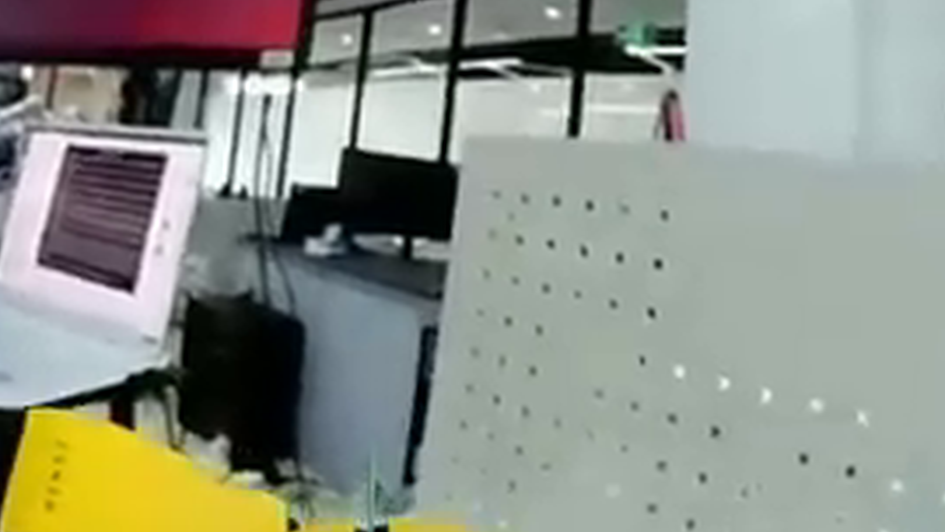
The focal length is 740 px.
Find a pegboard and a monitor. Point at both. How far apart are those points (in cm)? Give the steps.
Pegboard: at (908, 397), depth: about 24.9 cm
Monitor: at (99, 222), depth: about 81.8 cm
Difference across the image: about 55.0 cm
Depth difference = 81.8 - 24.9 = 56.9 cm
Total distance = sqrt(difference across the image^2 + depth difference^2) = sqrt(55.0^2 + 56.9^2) = 79.1 cm
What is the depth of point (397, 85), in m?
5.24
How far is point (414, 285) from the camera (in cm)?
242.9
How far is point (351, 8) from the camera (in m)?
5.67
